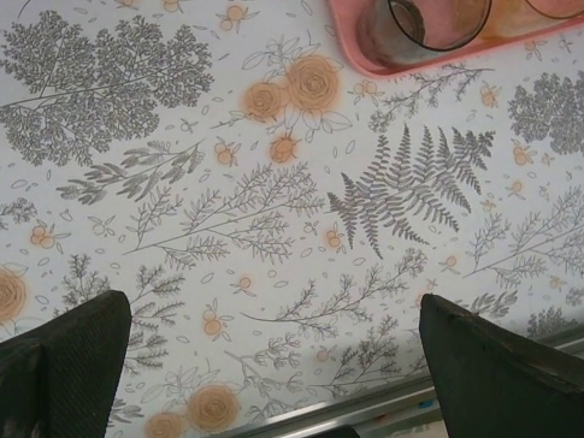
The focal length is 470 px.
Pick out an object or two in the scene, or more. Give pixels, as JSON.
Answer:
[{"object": "smoky glass", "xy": [424, 7]}]

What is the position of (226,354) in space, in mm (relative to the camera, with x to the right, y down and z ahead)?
(-51, 107, 365)

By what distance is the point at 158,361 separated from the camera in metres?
0.352

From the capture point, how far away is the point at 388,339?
0.397 meters

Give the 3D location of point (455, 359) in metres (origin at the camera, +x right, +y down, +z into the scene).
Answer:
(0.043, 0.037, 0.124)

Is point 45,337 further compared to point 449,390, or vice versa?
point 449,390

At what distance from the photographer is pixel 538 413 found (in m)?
0.088

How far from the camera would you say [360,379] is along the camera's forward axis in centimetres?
39.2

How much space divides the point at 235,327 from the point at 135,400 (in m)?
0.094

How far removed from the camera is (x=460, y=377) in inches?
4.72

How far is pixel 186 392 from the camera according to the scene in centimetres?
35.8

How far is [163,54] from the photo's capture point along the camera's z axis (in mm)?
346

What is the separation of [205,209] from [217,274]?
5.1 centimetres

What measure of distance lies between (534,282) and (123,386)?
0.362m

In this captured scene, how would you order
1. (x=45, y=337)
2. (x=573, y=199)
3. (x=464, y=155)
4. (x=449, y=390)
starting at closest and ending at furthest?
(x=45, y=337) → (x=449, y=390) → (x=464, y=155) → (x=573, y=199)

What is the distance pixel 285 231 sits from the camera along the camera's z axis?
0.373 metres

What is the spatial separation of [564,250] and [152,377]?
1.229 ft

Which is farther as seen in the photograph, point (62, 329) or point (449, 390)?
point (449, 390)
